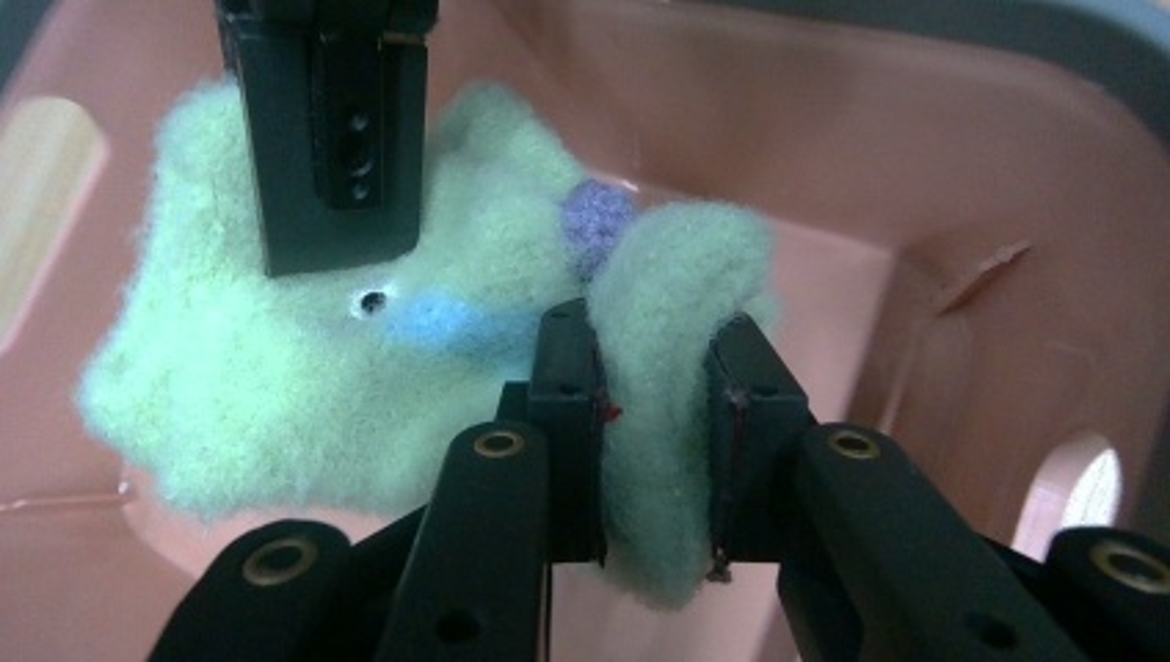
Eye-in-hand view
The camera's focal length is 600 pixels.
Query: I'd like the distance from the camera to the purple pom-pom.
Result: Judging by eye, the purple pom-pom is 3.8 inches from the camera.
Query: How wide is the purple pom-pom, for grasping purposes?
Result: The purple pom-pom is roughly 0.4 inches across.
